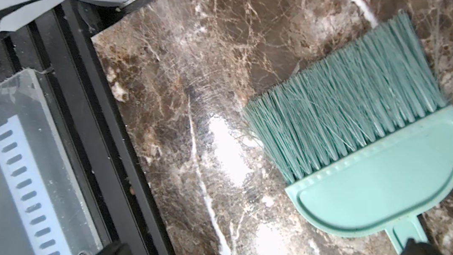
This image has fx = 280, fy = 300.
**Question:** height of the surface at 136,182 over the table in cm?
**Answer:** 0.0cm

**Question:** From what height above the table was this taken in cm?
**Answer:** 20.5cm

